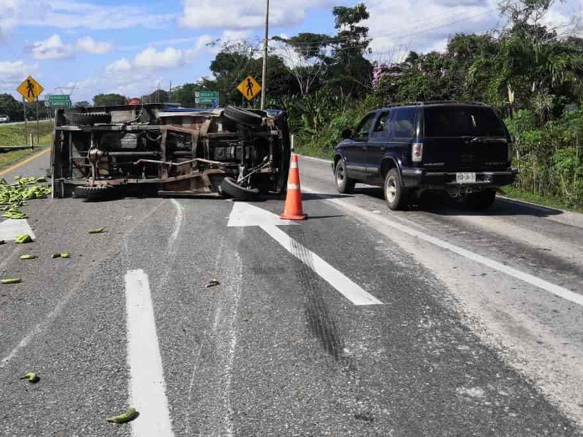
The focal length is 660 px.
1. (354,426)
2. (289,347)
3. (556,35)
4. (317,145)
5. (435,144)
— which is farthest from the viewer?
(317,145)

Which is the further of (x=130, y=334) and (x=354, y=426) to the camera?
(x=130, y=334)

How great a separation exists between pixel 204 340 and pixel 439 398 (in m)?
1.69

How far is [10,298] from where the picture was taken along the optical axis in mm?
5596

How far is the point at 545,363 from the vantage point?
4.21 meters

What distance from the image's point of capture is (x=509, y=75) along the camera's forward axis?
18.4 meters

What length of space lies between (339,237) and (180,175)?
4.67 metres

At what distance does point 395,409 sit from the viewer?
11.6 feet

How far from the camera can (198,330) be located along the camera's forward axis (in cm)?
477

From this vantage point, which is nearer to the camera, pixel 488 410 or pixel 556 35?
pixel 488 410

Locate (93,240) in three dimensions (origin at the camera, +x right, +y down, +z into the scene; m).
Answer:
(-2.51, 0.27, 8.25)

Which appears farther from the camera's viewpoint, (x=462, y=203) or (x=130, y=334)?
(x=462, y=203)

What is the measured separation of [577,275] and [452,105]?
4.89 meters

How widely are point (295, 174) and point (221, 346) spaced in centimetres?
579

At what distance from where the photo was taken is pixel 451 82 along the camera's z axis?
84.7 feet

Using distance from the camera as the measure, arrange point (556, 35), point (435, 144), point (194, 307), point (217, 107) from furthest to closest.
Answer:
1. point (556, 35)
2. point (217, 107)
3. point (435, 144)
4. point (194, 307)

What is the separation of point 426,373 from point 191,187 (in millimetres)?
8642

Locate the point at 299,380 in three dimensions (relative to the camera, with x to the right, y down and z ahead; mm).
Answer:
(45, 953, 3895)

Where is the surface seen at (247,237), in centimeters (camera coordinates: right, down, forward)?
(-56, 24, 840)

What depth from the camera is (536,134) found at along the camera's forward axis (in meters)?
13.6

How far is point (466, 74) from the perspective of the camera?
23259 mm

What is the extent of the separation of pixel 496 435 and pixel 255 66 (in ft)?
211

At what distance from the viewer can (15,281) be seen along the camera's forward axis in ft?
20.2
